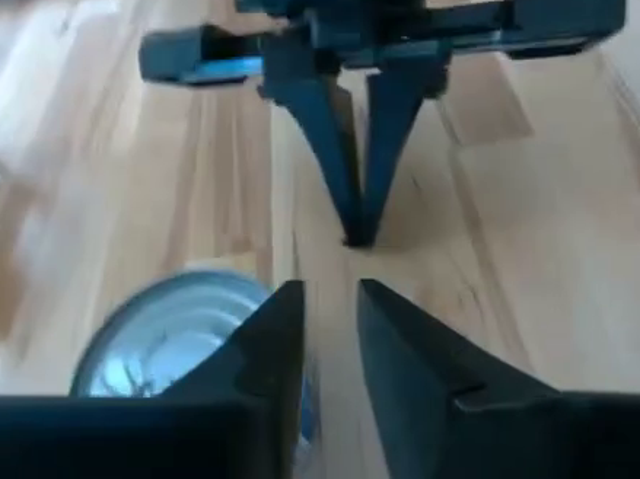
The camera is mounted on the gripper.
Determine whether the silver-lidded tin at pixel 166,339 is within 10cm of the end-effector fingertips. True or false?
True.
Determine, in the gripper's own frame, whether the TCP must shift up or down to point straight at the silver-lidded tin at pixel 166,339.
Down.
